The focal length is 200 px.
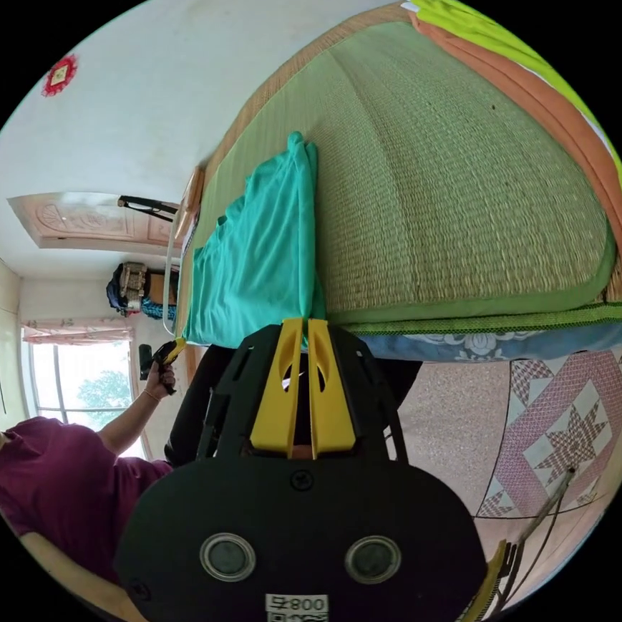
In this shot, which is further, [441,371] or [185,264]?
[185,264]

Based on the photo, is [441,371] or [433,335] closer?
[433,335]

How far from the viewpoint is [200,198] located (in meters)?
1.08

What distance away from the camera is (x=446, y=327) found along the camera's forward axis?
16.7 centimetres

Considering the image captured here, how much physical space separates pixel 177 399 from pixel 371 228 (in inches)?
171.30

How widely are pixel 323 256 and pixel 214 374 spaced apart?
47.7 centimetres

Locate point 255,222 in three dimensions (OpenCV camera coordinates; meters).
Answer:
(-0.119, -0.191, 0.402)

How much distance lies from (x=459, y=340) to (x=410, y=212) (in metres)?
0.14

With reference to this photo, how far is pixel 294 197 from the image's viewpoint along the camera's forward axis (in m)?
0.31

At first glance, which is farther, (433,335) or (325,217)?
(325,217)

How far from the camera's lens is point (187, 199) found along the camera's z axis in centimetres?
103.3

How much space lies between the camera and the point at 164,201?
4.471ft

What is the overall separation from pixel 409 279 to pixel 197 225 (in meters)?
1.27

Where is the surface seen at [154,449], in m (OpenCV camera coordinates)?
(-3.165, 2.751, 2.645)

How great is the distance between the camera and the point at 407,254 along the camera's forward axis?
0.19 m

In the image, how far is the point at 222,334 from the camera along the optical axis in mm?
478

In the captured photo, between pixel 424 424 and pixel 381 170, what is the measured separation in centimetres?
93.6

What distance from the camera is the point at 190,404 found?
0.49m

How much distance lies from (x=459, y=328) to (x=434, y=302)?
35mm

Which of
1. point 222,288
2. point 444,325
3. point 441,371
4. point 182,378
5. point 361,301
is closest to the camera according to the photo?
point 444,325

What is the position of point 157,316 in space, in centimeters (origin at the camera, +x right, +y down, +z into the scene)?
(-278.2, 6.2, 300.9)

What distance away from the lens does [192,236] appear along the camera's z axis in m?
1.14

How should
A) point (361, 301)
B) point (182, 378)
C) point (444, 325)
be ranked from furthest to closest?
1. point (182, 378)
2. point (361, 301)
3. point (444, 325)
